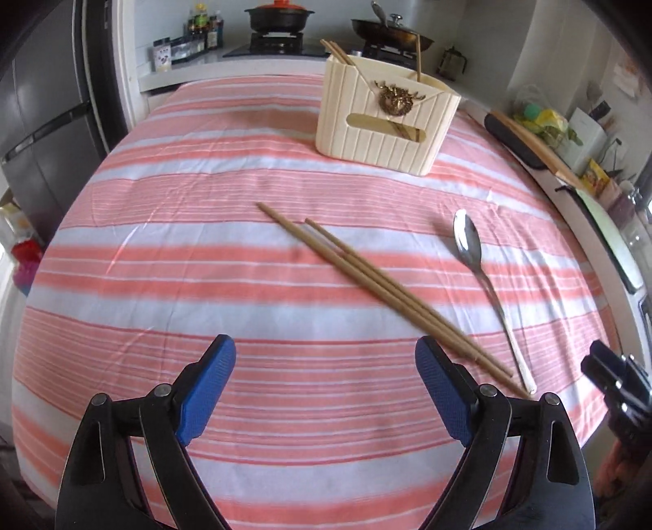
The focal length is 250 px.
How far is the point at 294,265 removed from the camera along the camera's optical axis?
200 millimetres

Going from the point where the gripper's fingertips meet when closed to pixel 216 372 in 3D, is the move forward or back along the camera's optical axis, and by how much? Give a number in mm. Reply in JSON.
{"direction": "back", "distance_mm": 43}

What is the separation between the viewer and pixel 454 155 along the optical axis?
1.190ft

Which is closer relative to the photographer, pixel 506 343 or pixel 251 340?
pixel 251 340

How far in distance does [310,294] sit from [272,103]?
0.394m

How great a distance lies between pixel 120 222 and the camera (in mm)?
198

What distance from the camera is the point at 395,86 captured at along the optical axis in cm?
20.9

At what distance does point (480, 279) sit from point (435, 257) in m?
0.056

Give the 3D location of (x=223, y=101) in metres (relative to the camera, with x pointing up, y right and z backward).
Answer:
(0.328, -0.196, -0.384)

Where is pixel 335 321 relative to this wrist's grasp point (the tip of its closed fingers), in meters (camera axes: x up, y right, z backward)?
(-0.002, 0.008, -0.047)

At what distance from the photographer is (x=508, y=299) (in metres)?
0.212

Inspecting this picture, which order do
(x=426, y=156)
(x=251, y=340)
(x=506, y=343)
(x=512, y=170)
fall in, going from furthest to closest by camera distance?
1. (x=512, y=170)
2. (x=426, y=156)
3. (x=506, y=343)
4. (x=251, y=340)

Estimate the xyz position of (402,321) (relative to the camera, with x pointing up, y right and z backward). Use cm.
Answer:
(-4.0, 6.0, -18.3)

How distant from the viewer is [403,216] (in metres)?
0.250

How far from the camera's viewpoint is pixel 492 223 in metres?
0.279

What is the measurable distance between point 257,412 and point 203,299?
0.090 meters

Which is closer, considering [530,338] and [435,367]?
[435,367]

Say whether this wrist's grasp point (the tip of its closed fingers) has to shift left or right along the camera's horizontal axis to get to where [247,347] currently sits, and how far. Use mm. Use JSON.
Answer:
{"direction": "left", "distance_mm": 51}

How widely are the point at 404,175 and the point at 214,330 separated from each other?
279 millimetres

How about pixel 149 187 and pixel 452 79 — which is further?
pixel 452 79

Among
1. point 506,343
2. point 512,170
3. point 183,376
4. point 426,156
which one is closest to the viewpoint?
point 183,376

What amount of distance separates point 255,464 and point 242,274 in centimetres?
13.6

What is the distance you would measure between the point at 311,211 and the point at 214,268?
4.13 inches

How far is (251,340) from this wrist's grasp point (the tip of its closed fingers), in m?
0.058

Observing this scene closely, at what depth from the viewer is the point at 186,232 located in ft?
0.666

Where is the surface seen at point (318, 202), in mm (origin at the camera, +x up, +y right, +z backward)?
(66, -6, -244)

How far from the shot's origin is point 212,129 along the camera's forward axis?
0.312 meters
